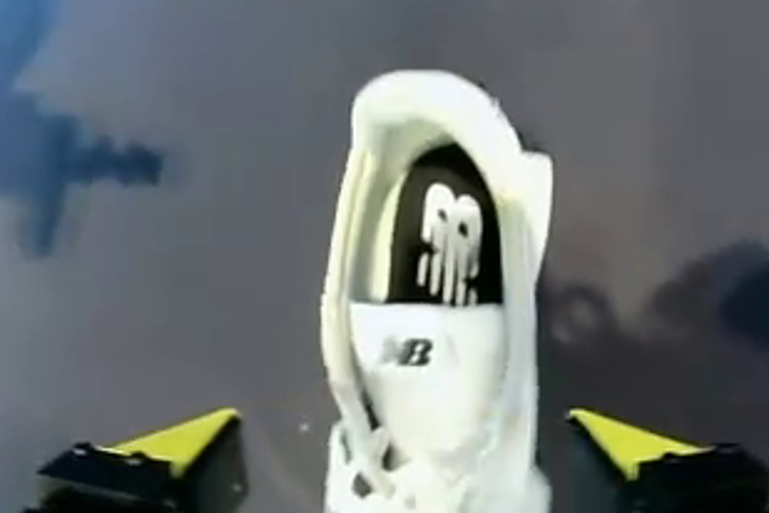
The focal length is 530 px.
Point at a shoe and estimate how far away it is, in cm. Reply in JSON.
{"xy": [424, 384], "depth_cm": 17.3}
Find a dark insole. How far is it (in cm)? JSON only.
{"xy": [454, 237], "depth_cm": 23.6}
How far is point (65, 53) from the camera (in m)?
0.374
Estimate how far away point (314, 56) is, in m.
0.309
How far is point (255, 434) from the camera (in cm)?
28.5
